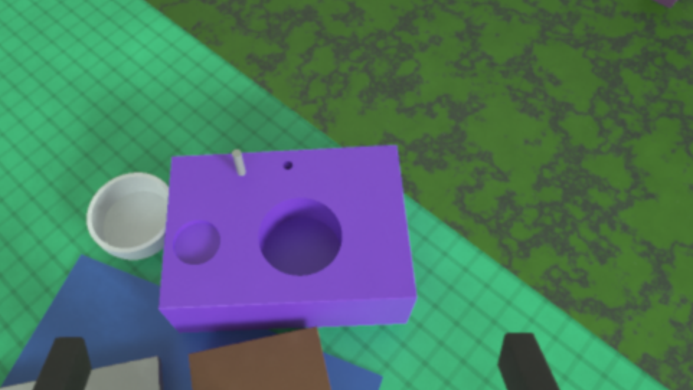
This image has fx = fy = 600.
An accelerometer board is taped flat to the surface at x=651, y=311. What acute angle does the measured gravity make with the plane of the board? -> 90 deg
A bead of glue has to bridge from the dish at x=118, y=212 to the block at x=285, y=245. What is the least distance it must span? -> 0.2 inches
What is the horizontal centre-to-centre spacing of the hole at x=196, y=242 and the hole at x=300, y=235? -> 2.4 inches
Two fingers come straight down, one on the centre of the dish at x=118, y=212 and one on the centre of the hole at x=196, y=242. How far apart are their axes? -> 2.6 inches
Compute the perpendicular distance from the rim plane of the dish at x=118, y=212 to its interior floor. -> 0.7 inches
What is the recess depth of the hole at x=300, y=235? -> 1.1 inches
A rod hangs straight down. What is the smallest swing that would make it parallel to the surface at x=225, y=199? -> 90 deg
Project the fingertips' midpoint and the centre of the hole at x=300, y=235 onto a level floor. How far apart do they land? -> 4.0 inches
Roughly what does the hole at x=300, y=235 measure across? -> 1.9 inches
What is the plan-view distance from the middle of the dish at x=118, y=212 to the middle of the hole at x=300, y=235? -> 4.8 inches
